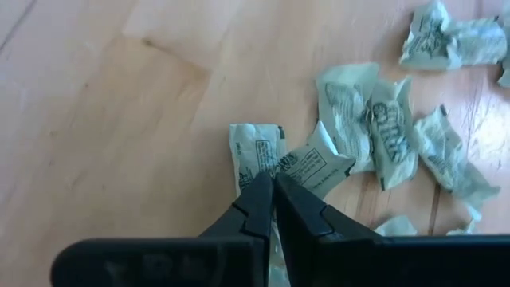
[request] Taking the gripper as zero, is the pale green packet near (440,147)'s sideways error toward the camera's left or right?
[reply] right
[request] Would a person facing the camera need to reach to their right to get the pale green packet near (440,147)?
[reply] no
